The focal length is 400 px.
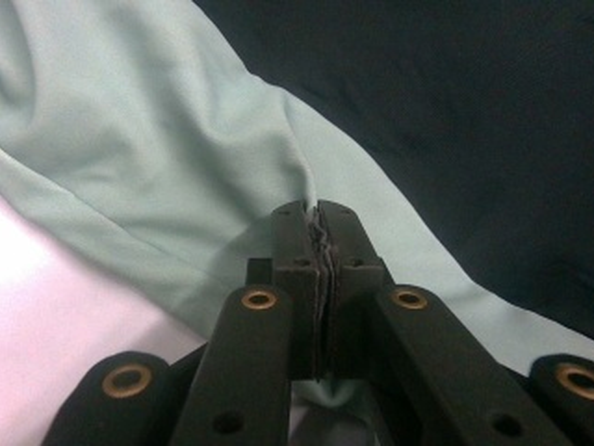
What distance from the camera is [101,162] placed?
0.381 ft

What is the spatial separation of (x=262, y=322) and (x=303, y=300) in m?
0.016

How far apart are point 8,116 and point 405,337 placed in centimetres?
12.3

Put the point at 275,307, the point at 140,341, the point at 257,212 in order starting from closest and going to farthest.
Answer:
1. the point at 275,307
2. the point at 140,341
3. the point at 257,212

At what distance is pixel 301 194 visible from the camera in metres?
0.122

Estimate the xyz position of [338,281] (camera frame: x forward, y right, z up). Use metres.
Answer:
(0.082, 0.008, -0.012)

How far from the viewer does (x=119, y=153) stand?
0.117 m

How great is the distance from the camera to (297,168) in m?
0.122

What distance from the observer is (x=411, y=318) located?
7.0 cm

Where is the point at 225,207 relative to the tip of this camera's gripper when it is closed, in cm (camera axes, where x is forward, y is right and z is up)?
(1.0, -2.5, 1.2)

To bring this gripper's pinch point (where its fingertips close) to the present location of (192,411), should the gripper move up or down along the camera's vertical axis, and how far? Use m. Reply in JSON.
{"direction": "down", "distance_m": 0.017}

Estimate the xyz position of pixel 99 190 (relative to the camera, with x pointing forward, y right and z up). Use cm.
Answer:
(11.5, -5.8, 1.0)

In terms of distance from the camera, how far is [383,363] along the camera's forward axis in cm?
7.4

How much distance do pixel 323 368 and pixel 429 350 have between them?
0.032 m

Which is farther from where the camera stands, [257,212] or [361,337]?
[257,212]

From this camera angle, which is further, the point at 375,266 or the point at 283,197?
the point at 283,197

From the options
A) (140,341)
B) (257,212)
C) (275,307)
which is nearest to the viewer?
(275,307)

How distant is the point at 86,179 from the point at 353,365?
91 millimetres

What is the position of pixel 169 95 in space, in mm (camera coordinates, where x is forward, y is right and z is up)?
(125, -40, 40)

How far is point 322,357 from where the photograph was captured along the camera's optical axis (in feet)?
0.287

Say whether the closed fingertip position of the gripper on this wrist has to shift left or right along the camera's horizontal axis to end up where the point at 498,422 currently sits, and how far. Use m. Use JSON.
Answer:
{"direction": "right", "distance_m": 0.021}

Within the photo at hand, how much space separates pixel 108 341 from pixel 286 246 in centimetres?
5.9

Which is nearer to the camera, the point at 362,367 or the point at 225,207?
the point at 362,367

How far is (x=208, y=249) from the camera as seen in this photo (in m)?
0.118

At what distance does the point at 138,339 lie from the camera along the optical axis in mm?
101

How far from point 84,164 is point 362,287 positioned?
8.8 centimetres

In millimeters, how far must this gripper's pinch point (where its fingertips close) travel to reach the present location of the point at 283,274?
33
